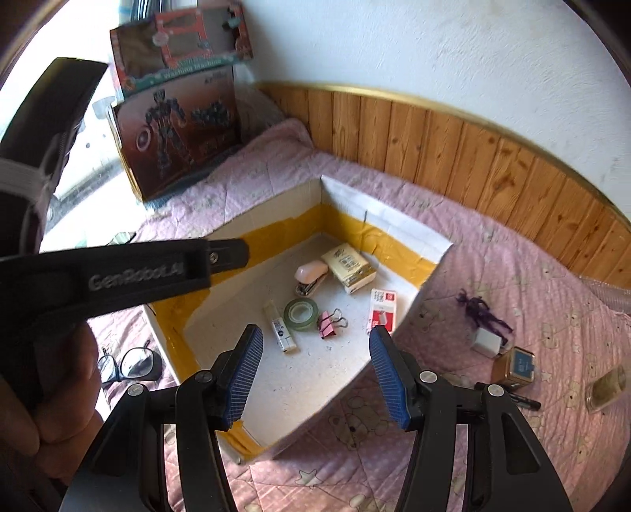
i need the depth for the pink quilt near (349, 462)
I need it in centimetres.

20.2

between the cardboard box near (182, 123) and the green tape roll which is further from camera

cardboard box

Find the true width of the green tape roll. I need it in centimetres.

4.9

